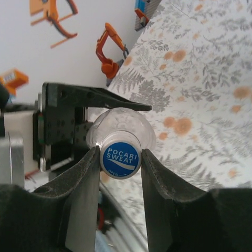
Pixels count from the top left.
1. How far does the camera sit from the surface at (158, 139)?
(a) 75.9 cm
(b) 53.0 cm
b
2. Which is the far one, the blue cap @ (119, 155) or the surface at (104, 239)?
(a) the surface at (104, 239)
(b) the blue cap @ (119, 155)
b
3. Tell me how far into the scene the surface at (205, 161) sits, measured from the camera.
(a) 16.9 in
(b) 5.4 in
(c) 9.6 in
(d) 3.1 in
a
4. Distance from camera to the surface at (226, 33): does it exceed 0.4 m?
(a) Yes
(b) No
a
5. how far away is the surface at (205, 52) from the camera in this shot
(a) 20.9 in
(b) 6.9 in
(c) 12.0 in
a
